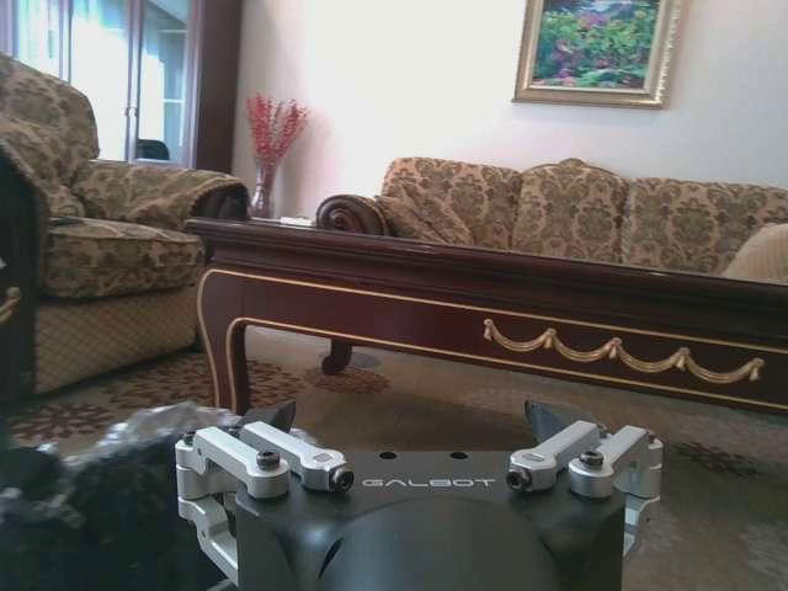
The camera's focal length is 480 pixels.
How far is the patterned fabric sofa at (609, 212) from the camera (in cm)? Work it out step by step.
True size ~ 183.9 cm
Opposite edges: (383, 186), (757, 230)
Size in the image = sqrt((757 - 383)**2 + (230 - 186)**2) = 377 px
Depth = focal length * true size / size in the image = 480 * 183.9 / 377 = 234.1 cm
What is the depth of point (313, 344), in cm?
210.6
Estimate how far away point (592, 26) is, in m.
2.620
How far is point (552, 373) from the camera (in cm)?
86.9
